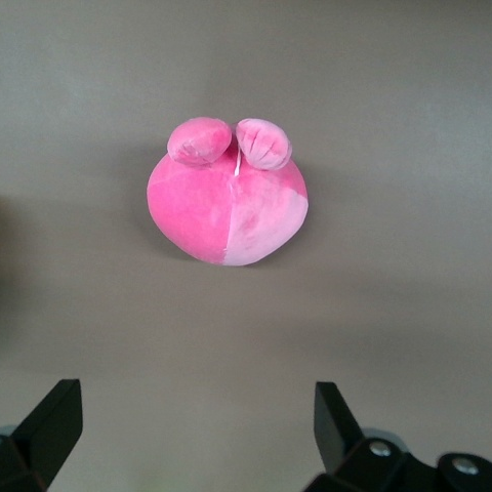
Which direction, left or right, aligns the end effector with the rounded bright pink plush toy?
Right.
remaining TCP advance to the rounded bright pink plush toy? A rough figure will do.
Approx. 237 millimeters.
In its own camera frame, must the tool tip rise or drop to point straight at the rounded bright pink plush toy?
Up.
